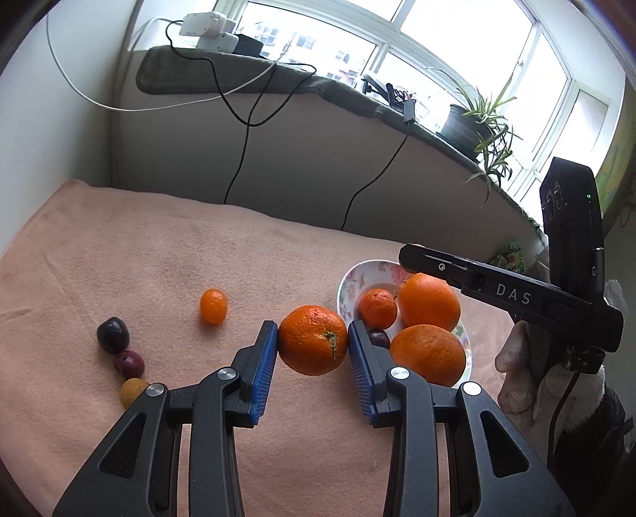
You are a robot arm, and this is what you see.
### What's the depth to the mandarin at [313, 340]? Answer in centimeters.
approx. 10.6 cm

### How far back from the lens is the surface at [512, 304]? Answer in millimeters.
approx. 94 mm

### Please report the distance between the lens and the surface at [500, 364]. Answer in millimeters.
approx. 125 mm

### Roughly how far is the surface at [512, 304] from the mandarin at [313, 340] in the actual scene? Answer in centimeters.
approx. 10.4 cm

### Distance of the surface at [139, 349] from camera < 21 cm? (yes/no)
yes

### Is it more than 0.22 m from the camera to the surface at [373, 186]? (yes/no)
yes

